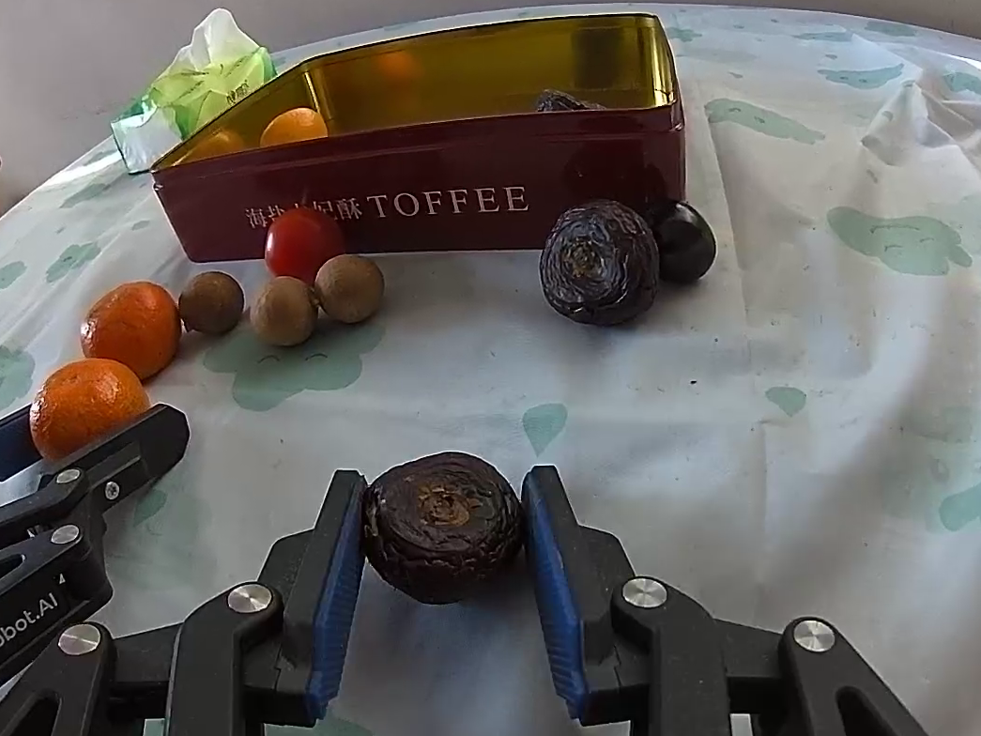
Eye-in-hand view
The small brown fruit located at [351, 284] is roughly 0.9 inches across.
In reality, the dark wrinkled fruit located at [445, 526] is 1.2 inches wide.
